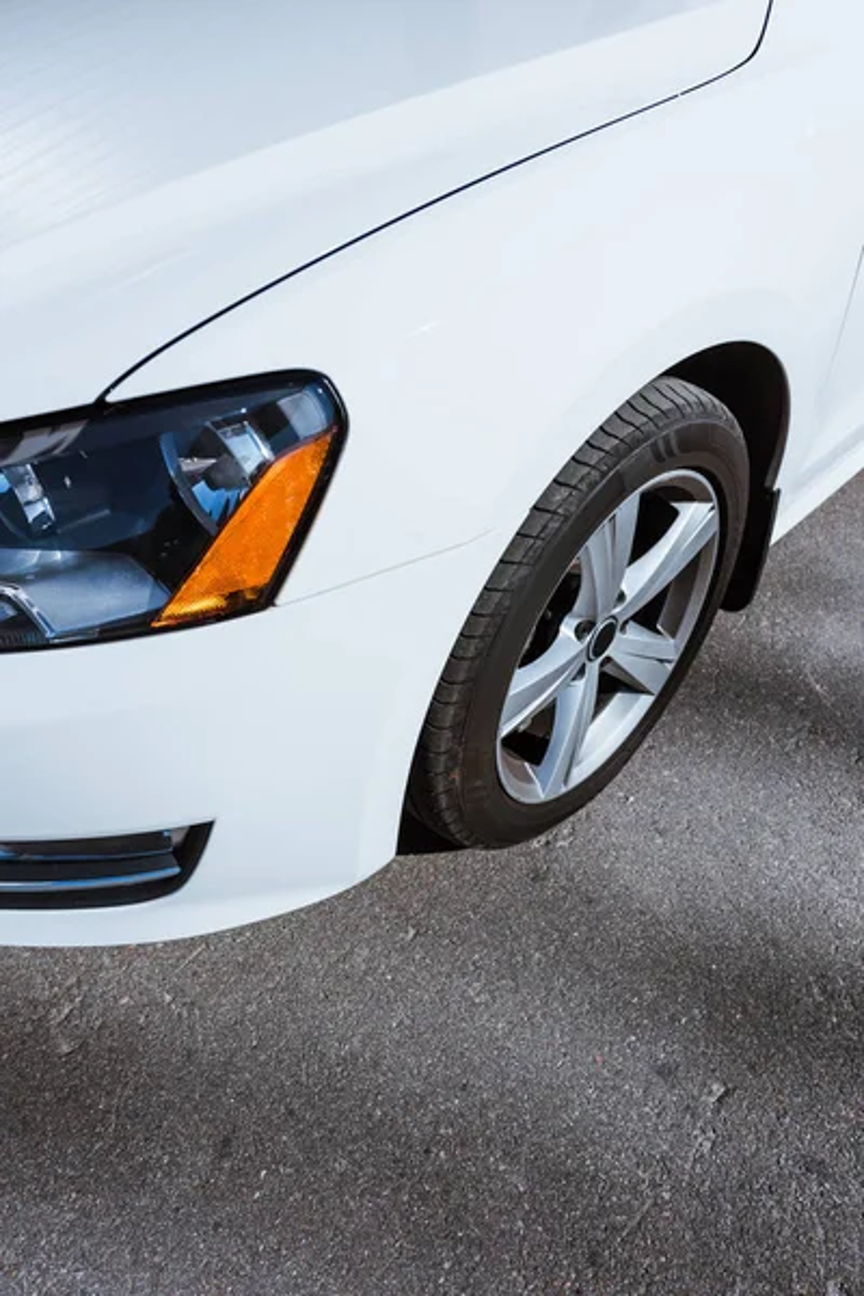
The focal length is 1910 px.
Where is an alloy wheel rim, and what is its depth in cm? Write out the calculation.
Location: (610, 636)
Opposite edges: (519, 800), (700, 476)
Apparent size = sqrt((700 - 519)**2 + (800 - 476)**2) = 371 px
Real size ~ 47.2 cm
Distance from the camera = focal length * real size / apparent size = 1910 * 47.2 / 371 = 243.0 cm
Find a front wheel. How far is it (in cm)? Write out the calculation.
Location: (586, 621)
Opposite edges: (456, 841), (716, 400)
Apparent size = sqrt((716 - 456)**2 + (841 - 400)**2) = 512 px
Real size ~ 63.0 cm
Distance from the camera = focal length * real size / apparent size = 1910 * 63.0 / 512 = 235.0 cm
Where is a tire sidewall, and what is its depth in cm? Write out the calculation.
Location: (538, 588)
Opposite edges: (474, 826), (711, 420)
Apparent size = sqrt((711 - 474)**2 + (826 - 420)**2) = 470 px
Real size ~ 55.7 cm
Distance from the camera = focal length * real size / apparent size = 1910 * 55.7 / 470 = 226.4 cm
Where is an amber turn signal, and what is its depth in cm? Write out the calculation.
Location: (251, 541)
Opposite edges: (178, 625), (331, 433)
Apparent size = sqrt((331 - 178)**2 + (625 - 433)**2) = 246 px
Real size ~ 24.7 cm
Distance from the camera = focal length * real size / apparent size = 1910 * 24.7 / 246 = 191.8 cm
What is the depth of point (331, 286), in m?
1.924
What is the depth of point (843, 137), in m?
2.285
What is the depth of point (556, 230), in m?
2.021
